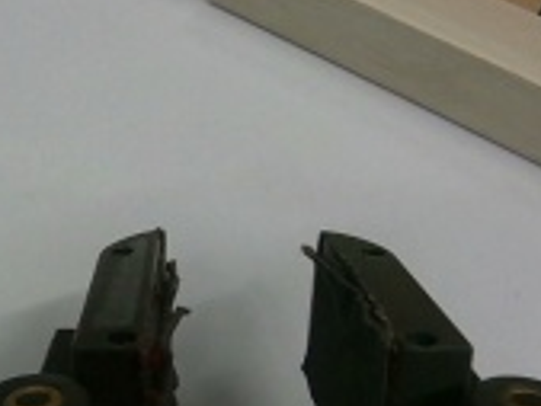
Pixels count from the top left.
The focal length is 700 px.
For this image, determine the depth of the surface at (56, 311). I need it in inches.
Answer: About 4.9 in from the camera.
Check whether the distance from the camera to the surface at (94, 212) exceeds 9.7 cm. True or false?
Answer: True.
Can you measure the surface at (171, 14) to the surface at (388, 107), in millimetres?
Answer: Straight line: 59 mm.
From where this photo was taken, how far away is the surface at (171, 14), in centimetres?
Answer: Estimated at 18.0 cm.
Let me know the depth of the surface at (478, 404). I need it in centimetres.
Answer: 7.2 cm, roughly.
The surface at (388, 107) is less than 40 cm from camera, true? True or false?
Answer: True.
